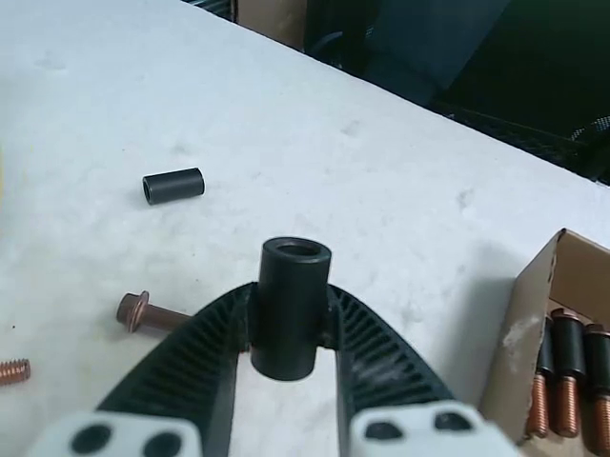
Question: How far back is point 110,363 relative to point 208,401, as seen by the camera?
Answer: Point 110,363 is 0.112 metres farther back.

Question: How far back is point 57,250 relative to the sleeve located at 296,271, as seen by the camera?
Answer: Point 57,250 is 0.111 metres farther back.

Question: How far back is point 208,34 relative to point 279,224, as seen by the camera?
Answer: Point 208,34 is 0.166 metres farther back.

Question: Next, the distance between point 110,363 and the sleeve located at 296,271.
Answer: Approximately 0.124 metres.

